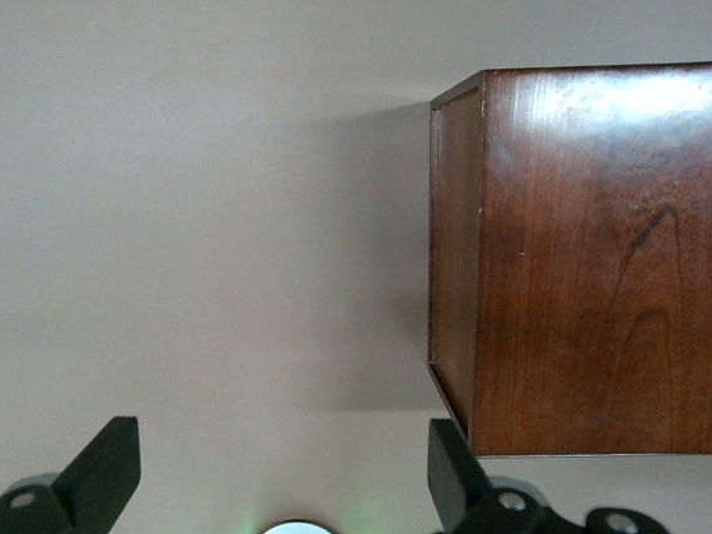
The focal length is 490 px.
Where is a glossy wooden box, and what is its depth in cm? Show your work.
Pixel: (616, 101)
Opposite edges: (572, 68), (572, 453)
Span in pixels = 453 - 68 = 385 px
Physical span ~ 33.7 cm
Depth = focal length * physical span / span in pixels = 490 * 33.7 / 385 = 42.9 cm
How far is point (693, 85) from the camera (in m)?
0.389
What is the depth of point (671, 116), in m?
0.393
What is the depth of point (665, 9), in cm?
57.1
